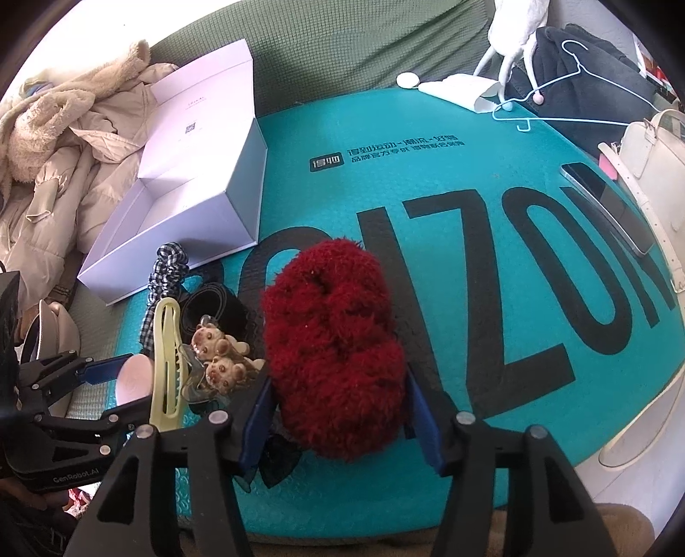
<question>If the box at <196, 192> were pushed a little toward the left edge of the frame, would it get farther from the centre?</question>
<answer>Yes</answer>
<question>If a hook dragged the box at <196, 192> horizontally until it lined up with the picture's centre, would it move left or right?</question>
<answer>Right</answer>
